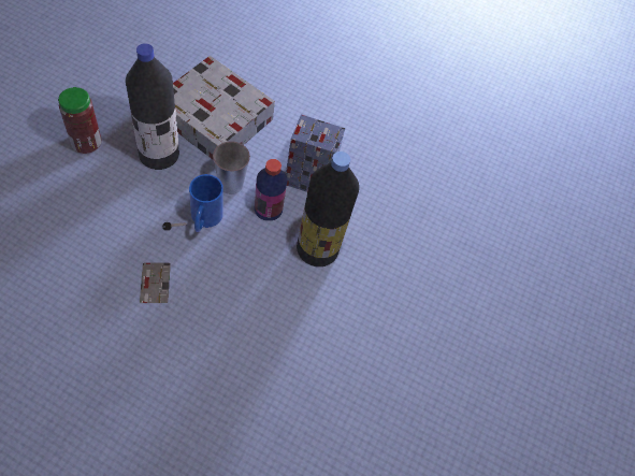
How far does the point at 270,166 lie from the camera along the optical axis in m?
1.23

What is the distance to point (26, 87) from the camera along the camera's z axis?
1447 mm

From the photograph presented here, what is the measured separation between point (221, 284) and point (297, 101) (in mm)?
505

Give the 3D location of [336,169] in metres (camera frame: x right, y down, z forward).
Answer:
(0.032, -0.114, 1.074)

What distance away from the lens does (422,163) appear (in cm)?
148.1

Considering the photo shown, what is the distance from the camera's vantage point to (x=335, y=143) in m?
1.27

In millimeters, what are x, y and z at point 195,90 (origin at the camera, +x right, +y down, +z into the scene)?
(-272, -327, 1419)

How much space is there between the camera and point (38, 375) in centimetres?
114.1

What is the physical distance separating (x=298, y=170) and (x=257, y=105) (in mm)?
192

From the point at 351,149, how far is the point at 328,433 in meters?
0.63

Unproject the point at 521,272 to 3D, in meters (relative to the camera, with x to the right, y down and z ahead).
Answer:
(0.423, 0.071, 1.373)

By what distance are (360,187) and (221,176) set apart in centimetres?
31.1

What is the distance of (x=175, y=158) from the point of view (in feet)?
4.55

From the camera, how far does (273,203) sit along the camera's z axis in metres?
1.30

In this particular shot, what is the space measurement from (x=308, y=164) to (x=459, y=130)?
0.43 m

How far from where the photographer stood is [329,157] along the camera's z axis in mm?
1279

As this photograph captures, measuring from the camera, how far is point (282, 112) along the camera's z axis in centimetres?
150.4

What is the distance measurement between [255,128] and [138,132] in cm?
27.0
